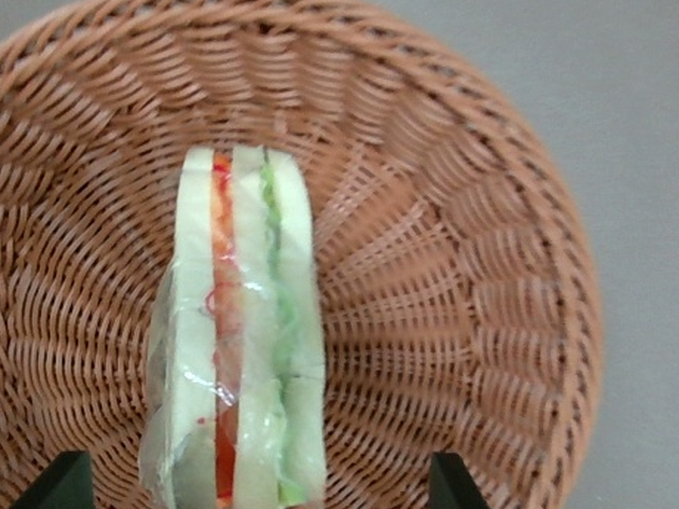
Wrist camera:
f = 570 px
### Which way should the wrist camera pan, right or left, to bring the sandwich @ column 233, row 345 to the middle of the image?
Left.

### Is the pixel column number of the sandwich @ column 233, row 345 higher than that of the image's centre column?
No.

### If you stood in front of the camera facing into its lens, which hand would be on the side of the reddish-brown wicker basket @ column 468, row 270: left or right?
Left.

